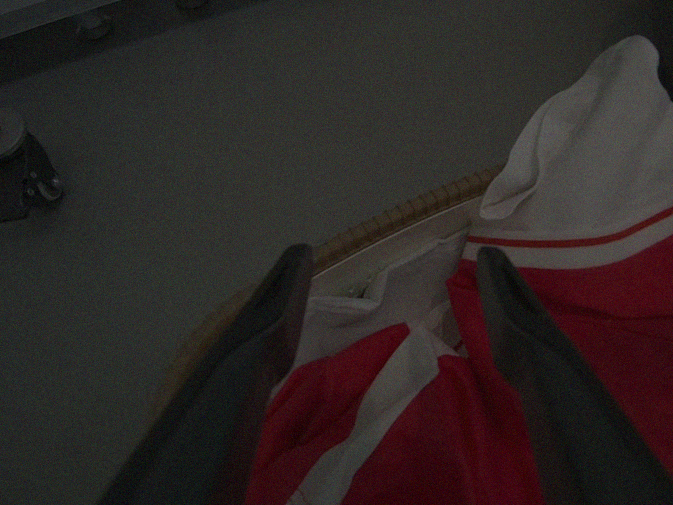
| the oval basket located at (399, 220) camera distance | 7.9 inches |
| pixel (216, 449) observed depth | 2.5 inches |
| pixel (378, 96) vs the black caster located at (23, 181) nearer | the black caster located at (23, 181) |
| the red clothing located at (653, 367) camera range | 6.9 inches |
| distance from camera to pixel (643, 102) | 6.6 inches |
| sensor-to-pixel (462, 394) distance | 8.0 inches |
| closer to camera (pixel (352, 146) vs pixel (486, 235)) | pixel (486, 235) |
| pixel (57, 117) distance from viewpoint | 16.4 inches |
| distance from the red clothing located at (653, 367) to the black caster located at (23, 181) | 17.1 inches |
